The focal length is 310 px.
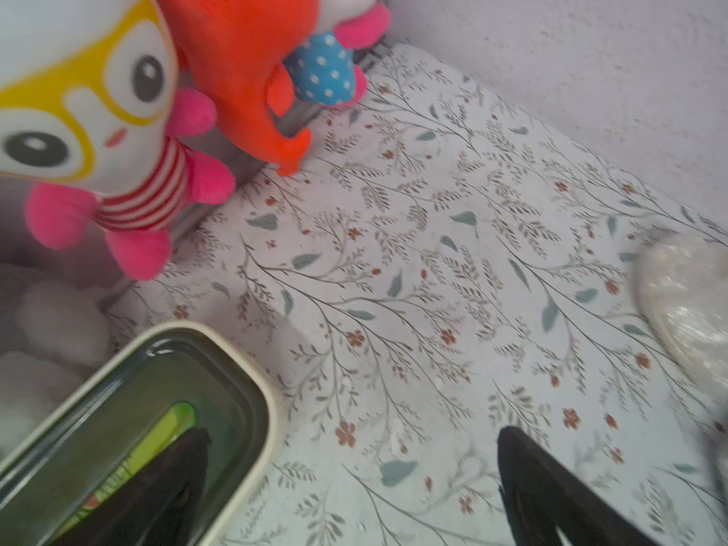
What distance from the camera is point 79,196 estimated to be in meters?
0.179

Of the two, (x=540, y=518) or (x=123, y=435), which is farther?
(x=123, y=435)

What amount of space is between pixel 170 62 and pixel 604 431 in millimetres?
419

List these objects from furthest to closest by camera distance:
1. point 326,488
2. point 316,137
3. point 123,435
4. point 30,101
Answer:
point 316,137
point 326,488
point 123,435
point 30,101

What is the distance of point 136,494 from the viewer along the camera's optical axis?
67 millimetres

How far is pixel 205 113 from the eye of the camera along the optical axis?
0.207m

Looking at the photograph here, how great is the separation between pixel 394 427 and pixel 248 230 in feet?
0.743

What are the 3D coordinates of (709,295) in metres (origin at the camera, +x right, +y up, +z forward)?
(0.378, -0.023, 0.334)

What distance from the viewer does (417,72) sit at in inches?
16.89

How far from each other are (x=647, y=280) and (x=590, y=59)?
250mm

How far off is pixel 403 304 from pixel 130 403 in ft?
0.718

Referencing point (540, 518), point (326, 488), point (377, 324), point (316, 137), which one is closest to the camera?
point (540, 518)

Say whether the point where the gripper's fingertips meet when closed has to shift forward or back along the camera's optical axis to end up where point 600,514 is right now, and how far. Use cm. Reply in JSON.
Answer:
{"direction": "back", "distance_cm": 3.4}

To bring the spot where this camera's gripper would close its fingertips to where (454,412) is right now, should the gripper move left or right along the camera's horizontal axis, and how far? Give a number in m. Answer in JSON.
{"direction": "right", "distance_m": 0.079}

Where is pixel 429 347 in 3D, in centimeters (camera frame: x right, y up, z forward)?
(6.2, -6.6, 28.9)

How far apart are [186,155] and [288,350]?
17.2 cm

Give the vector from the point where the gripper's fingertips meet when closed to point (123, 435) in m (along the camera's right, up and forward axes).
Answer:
(-0.141, -0.040, 0.083)

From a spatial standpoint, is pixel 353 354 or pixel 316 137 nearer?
pixel 353 354

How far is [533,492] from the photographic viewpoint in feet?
0.257

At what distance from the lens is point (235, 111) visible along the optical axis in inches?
10.30

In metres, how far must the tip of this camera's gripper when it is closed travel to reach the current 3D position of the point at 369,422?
0.179

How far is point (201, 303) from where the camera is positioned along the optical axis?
285 mm

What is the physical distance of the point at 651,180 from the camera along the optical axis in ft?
1.346

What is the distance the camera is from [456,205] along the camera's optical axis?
0.351 metres

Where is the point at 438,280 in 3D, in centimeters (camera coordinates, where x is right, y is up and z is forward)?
(7.6, -0.7, 31.5)

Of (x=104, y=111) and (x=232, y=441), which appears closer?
(x=104, y=111)

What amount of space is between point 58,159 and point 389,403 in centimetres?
26.3
